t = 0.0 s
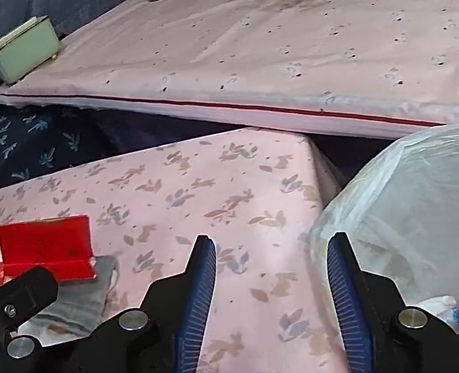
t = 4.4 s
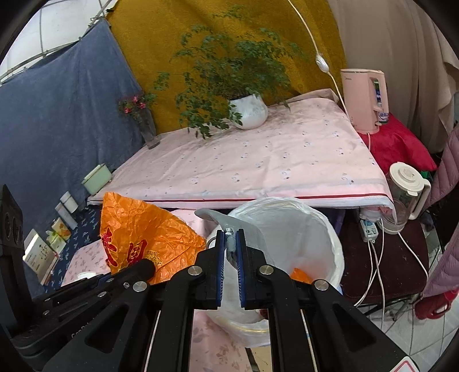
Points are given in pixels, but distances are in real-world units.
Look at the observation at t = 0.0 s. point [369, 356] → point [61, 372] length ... 6.7 centimetres
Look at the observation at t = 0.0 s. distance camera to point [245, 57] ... 54.3 centimetres
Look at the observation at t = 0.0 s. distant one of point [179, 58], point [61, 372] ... Point [179, 58]
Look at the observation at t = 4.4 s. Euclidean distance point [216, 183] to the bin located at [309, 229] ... 24.9 centimetres
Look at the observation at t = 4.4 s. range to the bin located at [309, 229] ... 31.9 centimetres
